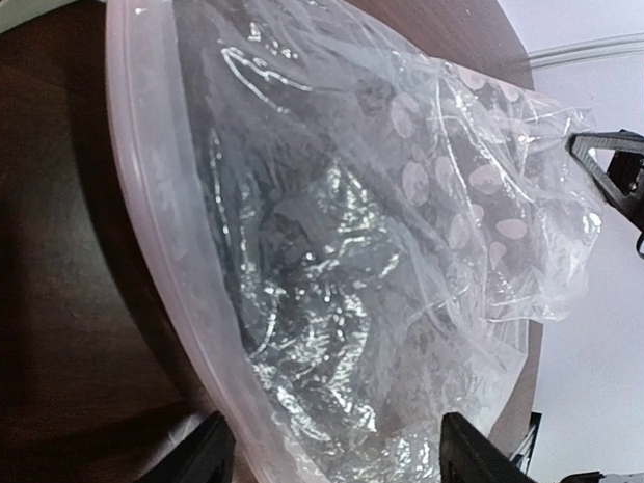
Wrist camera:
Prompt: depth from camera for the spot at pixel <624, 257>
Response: The spot at pixel <624, 257> is at a depth of 17.1 inches.

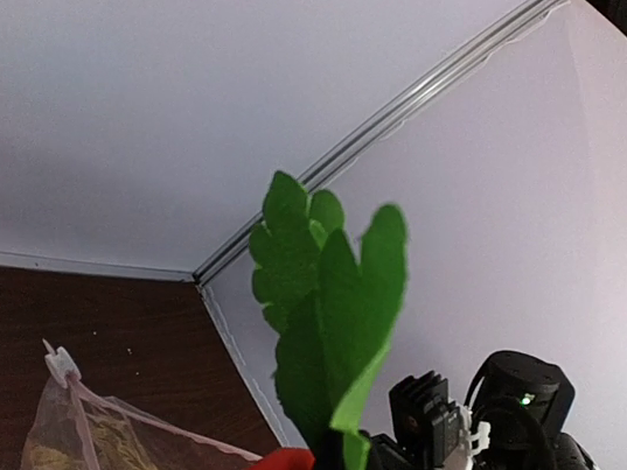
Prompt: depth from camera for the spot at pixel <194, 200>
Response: The spot at pixel <194, 200> is at a depth of 23.9 inches.

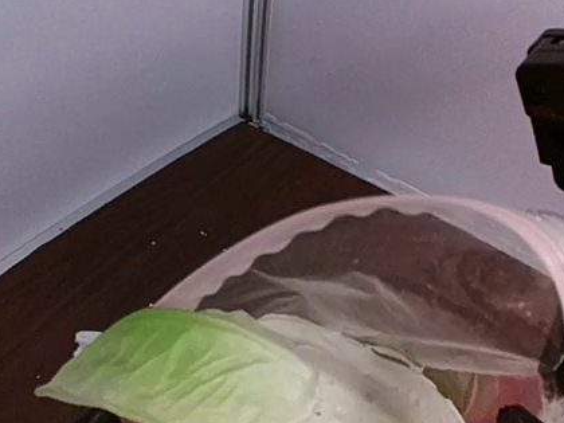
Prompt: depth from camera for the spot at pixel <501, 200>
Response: The spot at pixel <501, 200> is at a depth of 22.0 inches.

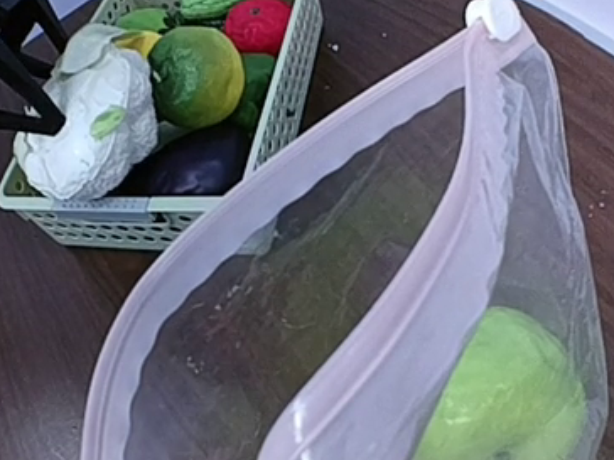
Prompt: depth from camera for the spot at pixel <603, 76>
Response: The spot at pixel <603, 76> is at a depth of 17.0 inches.

